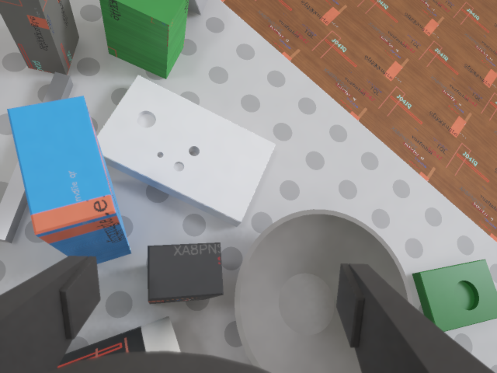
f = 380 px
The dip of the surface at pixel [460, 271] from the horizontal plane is 0 degrees.
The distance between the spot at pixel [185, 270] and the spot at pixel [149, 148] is 4 in.
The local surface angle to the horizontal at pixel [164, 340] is 41 degrees.
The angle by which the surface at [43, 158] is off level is 0 degrees.
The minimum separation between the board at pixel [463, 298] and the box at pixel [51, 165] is 8 in.
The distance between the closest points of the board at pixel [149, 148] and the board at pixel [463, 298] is 5 in.
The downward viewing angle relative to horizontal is 67 degrees.
